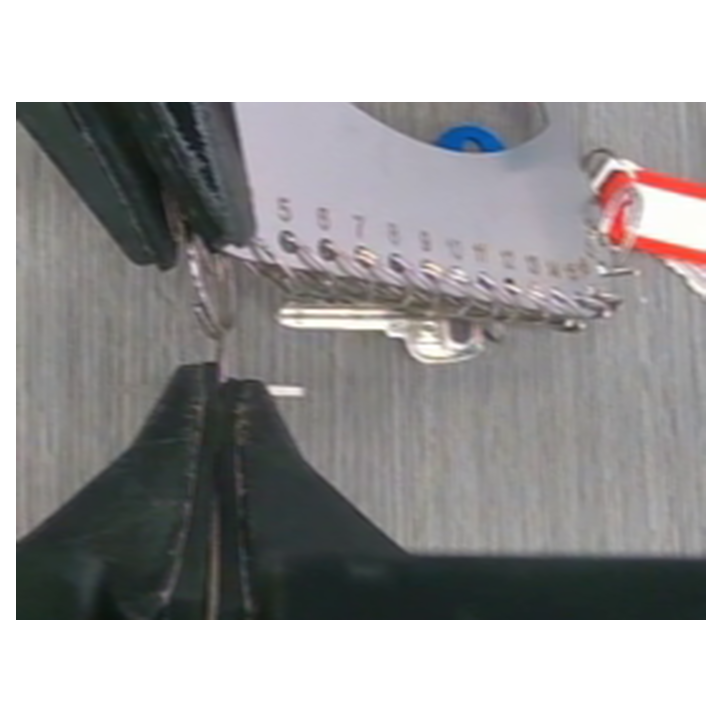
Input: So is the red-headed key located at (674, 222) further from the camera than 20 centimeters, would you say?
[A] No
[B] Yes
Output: [B] Yes
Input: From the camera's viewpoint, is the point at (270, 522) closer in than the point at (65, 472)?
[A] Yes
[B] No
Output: [A] Yes
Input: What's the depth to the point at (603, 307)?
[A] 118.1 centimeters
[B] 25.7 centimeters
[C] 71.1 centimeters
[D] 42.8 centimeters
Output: [B] 25.7 centimeters
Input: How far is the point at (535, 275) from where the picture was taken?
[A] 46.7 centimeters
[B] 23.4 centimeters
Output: [B] 23.4 centimeters
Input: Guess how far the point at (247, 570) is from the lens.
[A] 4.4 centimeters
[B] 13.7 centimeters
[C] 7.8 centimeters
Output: [C] 7.8 centimeters
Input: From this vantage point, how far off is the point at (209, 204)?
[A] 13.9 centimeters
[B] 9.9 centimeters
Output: [A] 13.9 centimeters
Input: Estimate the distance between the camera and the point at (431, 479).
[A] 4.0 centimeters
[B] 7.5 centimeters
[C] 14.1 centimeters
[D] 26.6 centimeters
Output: [D] 26.6 centimeters
